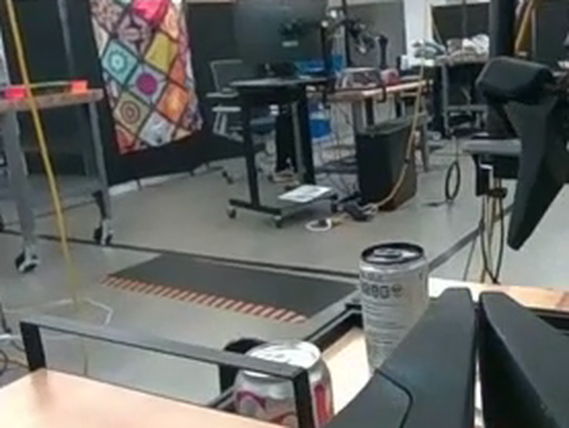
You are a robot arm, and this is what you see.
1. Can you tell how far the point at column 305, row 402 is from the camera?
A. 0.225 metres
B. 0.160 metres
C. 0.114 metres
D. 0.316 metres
D. 0.316 metres
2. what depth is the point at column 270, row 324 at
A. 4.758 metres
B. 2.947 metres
B. 2.947 metres
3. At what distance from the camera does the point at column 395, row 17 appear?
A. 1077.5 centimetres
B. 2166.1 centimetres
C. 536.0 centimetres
C. 536.0 centimetres
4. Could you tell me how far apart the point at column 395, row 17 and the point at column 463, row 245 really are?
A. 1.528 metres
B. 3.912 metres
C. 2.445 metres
C. 2.445 metres
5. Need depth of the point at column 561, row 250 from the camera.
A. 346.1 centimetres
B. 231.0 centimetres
A. 346.1 centimetres
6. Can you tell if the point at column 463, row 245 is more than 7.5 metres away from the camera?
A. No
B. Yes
A. No
